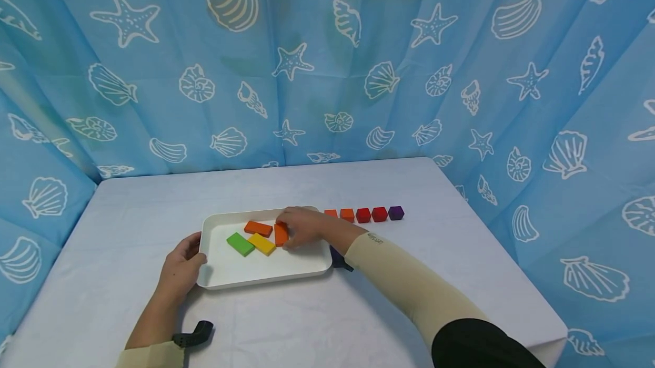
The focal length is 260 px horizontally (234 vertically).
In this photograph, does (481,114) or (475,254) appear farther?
(481,114)

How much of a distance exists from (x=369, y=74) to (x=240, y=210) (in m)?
0.489

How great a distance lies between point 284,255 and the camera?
1.897 ft

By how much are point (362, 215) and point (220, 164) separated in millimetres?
442

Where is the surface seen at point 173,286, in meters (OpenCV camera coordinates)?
(-0.267, 0.197, 0.443)

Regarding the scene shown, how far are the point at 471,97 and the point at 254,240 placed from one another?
2.370 ft

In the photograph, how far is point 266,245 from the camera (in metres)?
0.581

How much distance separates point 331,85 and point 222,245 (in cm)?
48.8

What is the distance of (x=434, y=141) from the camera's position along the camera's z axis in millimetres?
872

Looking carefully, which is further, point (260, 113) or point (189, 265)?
point (260, 113)

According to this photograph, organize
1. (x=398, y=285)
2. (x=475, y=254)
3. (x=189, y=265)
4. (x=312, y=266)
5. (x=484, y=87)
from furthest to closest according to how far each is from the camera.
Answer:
1. (x=484, y=87)
2. (x=475, y=254)
3. (x=312, y=266)
4. (x=189, y=265)
5. (x=398, y=285)

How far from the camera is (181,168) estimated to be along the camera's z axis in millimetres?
731

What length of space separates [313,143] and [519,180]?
539 millimetres

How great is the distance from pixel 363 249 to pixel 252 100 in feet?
1.503

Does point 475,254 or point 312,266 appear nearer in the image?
point 312,266

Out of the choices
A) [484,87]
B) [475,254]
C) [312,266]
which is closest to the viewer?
[312,266]

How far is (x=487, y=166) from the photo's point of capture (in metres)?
0.774

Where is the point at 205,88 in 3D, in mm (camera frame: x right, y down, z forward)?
(-277, -240, 583)

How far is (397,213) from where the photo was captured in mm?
682

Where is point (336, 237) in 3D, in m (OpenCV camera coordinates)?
(0.017, 0.112, 0.493)

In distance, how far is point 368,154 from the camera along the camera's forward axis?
84.1 cm

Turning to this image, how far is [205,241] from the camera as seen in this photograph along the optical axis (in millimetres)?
585

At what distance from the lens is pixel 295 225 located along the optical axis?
55.6cm
